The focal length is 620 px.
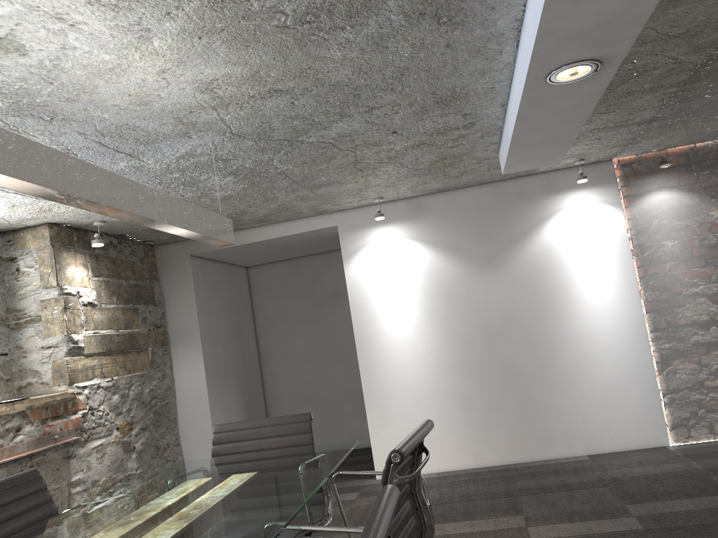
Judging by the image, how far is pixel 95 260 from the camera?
4.36 m

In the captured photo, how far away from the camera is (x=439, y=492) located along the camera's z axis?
4.23 metres

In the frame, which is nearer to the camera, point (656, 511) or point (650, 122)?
point (656, 511)

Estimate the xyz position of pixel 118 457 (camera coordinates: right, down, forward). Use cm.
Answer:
(-163, 128, 421)

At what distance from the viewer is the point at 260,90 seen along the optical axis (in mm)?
2442

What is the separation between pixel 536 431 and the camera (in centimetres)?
467

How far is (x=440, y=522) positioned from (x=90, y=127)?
2787 millimetres

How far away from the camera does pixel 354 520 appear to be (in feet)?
12.8

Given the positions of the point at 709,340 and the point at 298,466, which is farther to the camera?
the point at 709,340

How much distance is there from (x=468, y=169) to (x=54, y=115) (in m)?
2.75

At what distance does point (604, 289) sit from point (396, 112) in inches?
101

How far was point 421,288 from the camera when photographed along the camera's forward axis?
193 inches

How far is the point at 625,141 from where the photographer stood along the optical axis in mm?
4218

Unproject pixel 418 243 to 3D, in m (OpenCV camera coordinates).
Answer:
(0.47, -0.20, 4.93)

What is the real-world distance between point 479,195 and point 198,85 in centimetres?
299

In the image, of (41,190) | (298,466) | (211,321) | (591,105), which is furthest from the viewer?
(211,321)

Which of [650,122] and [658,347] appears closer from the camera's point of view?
[650,122]

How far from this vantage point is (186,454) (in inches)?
202

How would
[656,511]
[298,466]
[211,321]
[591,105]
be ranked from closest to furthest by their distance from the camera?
[298,466] → [591,105] → [656,511] → [211,321]

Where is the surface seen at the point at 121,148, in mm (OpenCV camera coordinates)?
(-1088, -551, 2850)

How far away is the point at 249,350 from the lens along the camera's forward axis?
626cm

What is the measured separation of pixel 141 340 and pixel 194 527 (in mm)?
3338

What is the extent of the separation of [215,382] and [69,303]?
166 centimetres
